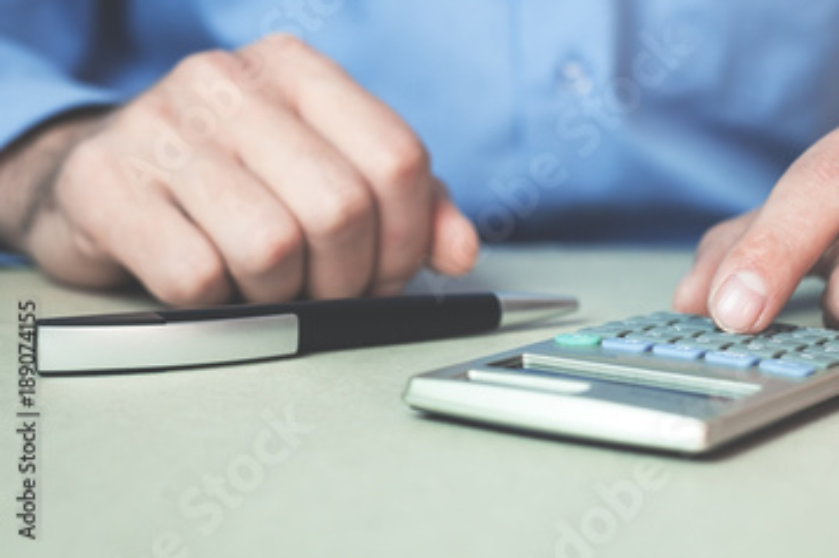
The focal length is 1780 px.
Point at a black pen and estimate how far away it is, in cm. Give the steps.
Pixel: (273, 331)
Endpoints: (38, 350), (573, 303)
Size in pixels = sqrt((573 - 38)^2 + (350 - 303)^2) = 537 px
Real size: about 13.1 cm
Depth = focal length * real size / size in pixels = 1780 * 13.1 / 537 = 43.4 cm
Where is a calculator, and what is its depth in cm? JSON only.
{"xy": [662, 383], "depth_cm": 39.4}
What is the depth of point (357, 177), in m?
0.491
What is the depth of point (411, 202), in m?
0.501
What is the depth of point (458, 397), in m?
0.386
